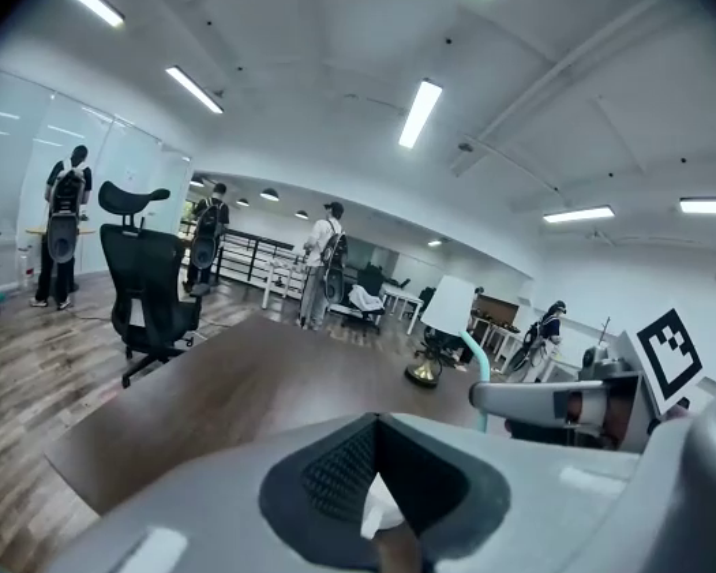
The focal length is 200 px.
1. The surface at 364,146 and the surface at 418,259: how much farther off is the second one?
1.25 m
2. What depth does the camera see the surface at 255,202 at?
4.56 m
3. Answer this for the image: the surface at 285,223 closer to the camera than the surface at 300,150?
nope
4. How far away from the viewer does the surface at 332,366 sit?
0.59 m
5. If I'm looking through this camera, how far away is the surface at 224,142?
3.26 m
